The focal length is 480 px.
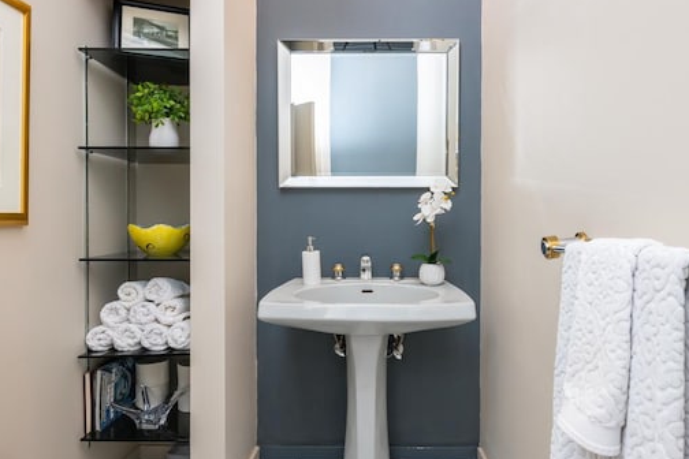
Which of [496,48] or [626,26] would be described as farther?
[496,48]

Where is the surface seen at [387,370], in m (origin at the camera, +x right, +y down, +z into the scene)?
(0.19, 0.60, 2.06)

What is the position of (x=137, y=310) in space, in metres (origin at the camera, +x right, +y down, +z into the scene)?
(-0.70, 0.28, 1.68)

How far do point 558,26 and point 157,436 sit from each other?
5.75 ft

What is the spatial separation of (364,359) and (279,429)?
0.63m

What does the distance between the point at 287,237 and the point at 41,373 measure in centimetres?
96

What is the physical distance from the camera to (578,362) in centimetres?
75

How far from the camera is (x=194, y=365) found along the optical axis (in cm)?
161

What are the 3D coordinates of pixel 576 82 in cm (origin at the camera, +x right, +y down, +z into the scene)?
(54, -34, 111)

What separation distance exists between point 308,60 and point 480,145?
0.81 m

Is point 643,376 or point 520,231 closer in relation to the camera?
point 643,376

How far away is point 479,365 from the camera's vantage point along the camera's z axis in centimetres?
203

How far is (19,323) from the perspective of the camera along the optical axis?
138 centimetres

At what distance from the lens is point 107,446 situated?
1843 millimetres

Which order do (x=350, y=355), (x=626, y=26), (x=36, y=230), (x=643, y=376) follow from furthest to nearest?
(x=350, y=355) → (x=36, y=230) → (x=626, y=26) → (x=643, y=376)

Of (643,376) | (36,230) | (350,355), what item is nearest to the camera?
(643,376)

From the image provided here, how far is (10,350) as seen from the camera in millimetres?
1346

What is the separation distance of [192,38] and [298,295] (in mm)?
943

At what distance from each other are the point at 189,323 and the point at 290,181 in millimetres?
706

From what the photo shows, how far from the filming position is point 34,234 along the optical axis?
1438 mm

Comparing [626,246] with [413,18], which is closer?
[626,246]

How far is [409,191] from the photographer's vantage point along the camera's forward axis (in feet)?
6.65

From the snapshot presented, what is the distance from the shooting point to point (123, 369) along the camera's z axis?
1.81m
